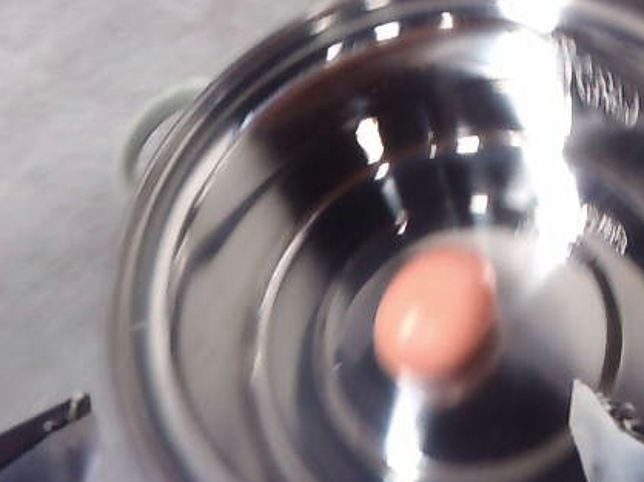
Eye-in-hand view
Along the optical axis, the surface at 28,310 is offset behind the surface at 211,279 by 150 mm.
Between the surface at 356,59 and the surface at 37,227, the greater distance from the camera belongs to the surface at 37,227.
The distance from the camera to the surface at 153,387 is 242 mm.
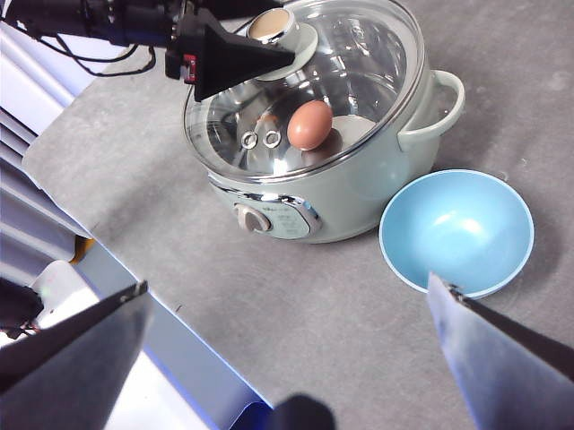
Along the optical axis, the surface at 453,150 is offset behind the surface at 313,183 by 109 mm.
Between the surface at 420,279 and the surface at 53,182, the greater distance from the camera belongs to the surface at 53,182.
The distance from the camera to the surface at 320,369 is 375 mm.
